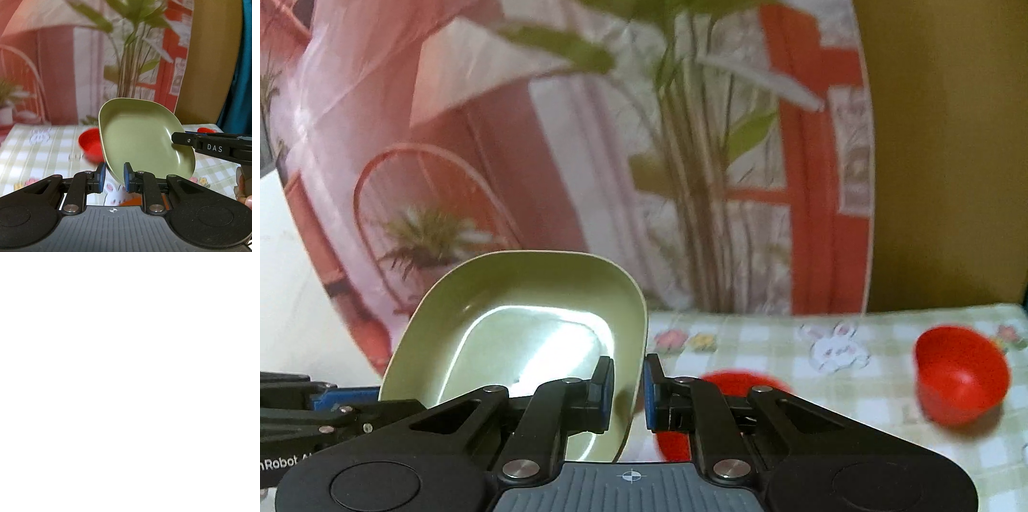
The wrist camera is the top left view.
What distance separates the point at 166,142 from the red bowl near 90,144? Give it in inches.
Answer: About 8.8 inches
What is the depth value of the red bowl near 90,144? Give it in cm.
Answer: About 38.0 centimeters
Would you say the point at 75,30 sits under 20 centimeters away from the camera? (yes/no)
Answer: No
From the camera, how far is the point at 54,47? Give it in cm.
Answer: About 34.7 centimeters
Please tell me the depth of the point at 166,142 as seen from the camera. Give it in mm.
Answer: About 225 millimeters
